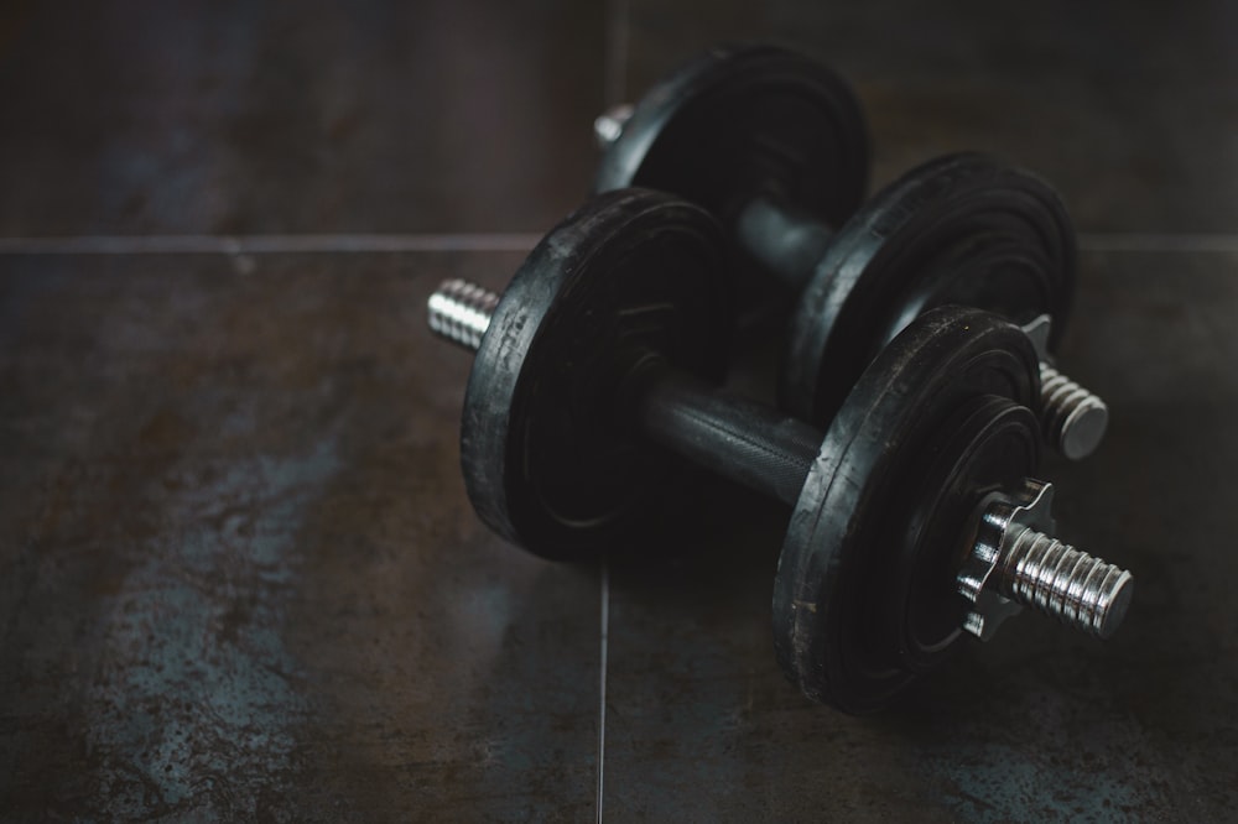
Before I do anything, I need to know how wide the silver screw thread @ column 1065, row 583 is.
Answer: 0.027 m.
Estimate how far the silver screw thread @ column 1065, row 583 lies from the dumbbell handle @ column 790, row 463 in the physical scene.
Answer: 0.123 m.
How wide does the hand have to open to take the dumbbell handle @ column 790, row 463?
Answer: 0.031 m.
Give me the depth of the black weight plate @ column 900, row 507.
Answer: 0.746 m.
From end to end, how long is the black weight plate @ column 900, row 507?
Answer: 0.161 m.
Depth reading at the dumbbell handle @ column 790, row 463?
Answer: 0.798 m.
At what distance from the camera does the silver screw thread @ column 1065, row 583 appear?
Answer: 0.745 m.
